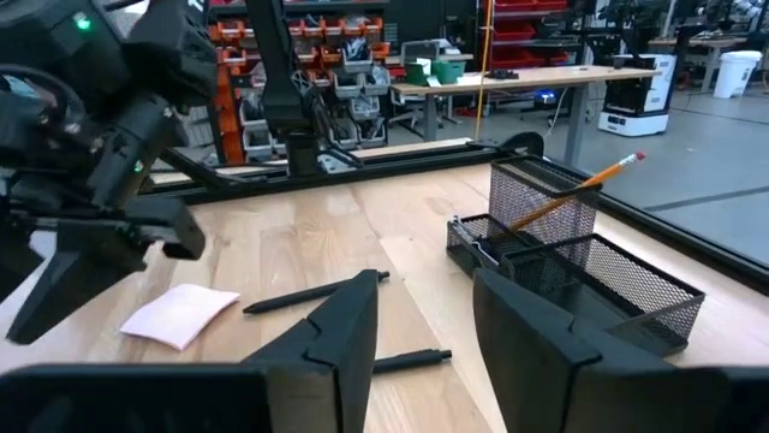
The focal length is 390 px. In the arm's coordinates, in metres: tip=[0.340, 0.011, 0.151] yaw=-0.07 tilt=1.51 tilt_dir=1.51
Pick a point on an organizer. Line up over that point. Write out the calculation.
Organizer: at (580, 271)
Where the gripper would land: below the image
Error right in the image ≈ 0.165 m
Error up in the image ≈ 0.229 m
Image right, in the arm's axes = (cos(yaw), sin(yaw)) = (cos(-0.07), sin(-0.07)) = (0.998, -0.070)
Image up, in the arm's axes = (-sin(yaw), cos(yaw)) = (0.070, 0.998)
Move = error right * image right + error up * image up = 0.165 * (0.998, -0.070) + 0.229 * (0.070, 0.998) = (0.181, 0.217) m
New position = tip + move = (0.340, 0.011) + (0.181, 0.217) = (0.521, 0.228) m
Distance to move = sqrt(0.181^2 + 0.217^2) = 0.283 m
Already lined up (within 0.02 m)? 0.283 >= 0.02, so no
